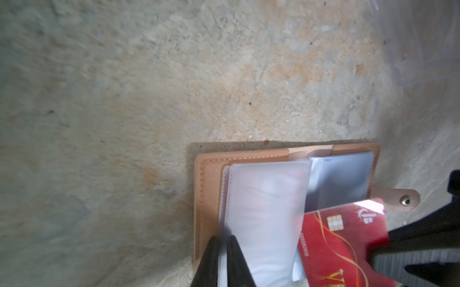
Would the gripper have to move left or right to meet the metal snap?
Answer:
Right, as far as I can tell.
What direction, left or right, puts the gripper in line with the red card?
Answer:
Right, I think.
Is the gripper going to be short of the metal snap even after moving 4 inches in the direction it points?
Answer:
no
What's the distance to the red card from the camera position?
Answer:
It's about 4 inches away.
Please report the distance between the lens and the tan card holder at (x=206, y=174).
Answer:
Around 3 inches.
